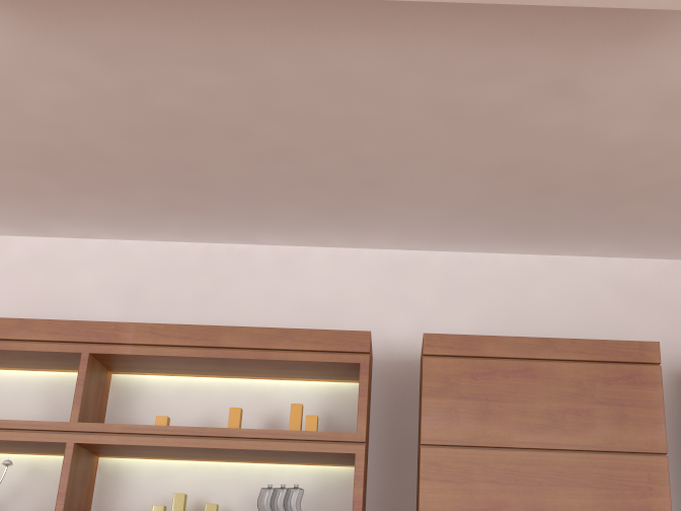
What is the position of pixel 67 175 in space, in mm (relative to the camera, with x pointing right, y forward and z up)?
(-1032, 3484, 300)

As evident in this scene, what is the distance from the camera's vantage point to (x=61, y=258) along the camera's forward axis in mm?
4014

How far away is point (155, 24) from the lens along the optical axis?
8.45 ft

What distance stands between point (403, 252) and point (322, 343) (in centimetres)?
72

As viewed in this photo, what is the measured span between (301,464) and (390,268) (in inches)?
36.8

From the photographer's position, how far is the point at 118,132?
3152 mm

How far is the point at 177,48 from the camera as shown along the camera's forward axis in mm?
2669

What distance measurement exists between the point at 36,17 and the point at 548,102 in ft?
5.00

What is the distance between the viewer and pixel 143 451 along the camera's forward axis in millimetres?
3421

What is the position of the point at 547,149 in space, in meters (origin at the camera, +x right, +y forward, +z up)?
(0.71, 3.06, 0.36)

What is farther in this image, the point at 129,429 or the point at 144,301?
the point at 144,301

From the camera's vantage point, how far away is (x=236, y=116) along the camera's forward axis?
300cm

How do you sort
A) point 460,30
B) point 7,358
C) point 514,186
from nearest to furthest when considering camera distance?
1. point 460,30
2. point 514,186
3. point 7,358

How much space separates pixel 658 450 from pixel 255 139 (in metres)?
1.82

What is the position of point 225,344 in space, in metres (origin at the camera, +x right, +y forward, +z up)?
(-0.43, 3.43, -0.34)

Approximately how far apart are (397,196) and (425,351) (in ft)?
1.98

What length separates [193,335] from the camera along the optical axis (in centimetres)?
345

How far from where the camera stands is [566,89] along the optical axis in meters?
2.72

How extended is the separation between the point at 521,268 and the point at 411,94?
52.7 inches

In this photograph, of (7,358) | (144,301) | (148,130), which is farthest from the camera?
(144,301)

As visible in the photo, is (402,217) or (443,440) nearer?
(443,440)

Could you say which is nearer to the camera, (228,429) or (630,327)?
(228,429)

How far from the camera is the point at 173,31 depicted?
2.60 meters
